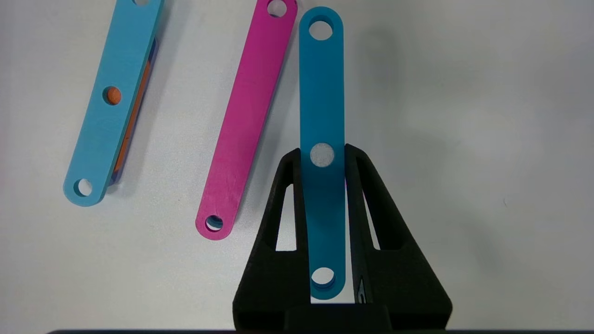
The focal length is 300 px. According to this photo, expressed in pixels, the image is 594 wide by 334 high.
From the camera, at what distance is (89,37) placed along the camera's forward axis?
0.517 feet

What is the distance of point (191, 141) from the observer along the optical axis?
166 millimetres

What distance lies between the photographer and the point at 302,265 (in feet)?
0.27

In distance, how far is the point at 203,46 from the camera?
0.16m

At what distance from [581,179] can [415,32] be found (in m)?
0.13

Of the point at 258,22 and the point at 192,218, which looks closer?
the point at 258,22

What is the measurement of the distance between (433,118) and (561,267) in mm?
120

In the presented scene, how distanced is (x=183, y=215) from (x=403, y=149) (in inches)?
5.08

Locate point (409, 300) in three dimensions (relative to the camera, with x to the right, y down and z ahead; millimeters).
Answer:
(26, 31, 72)

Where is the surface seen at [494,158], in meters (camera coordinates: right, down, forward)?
(0.110, -0.007, 0.168)

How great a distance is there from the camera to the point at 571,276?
0.18 m

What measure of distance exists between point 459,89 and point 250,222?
13.7cm

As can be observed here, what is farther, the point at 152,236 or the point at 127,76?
the point at 152,236

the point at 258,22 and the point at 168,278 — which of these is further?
the point at 168,278

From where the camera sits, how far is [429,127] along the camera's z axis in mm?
165

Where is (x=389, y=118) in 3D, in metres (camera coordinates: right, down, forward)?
(0.049, -0.029, 0.165)

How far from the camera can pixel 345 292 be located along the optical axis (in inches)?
6.94

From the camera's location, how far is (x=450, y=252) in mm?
176

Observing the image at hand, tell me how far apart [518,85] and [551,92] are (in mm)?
19

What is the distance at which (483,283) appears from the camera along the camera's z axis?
7.04 inches

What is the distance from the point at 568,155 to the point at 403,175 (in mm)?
94
